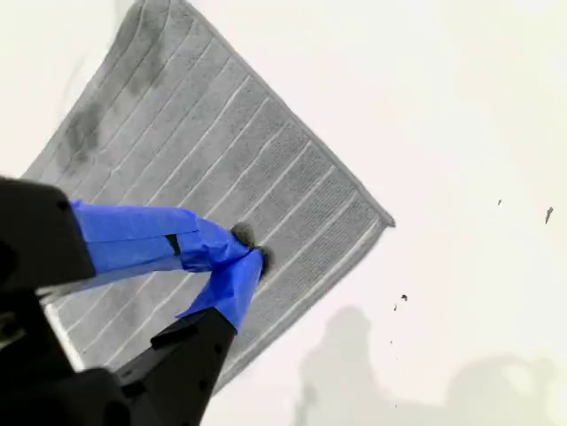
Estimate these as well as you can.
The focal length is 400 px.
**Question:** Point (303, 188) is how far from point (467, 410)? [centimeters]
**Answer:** That's roughly 15.8 cm.

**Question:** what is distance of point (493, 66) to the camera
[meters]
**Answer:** 0.220 m or so.

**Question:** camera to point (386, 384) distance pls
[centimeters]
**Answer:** Approximately 23.9 cm.

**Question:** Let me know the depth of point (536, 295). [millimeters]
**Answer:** 208 mm or so.

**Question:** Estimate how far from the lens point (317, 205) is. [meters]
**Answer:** Estimated at 0.259 m.

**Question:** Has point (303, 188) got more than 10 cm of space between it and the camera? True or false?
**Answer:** True.

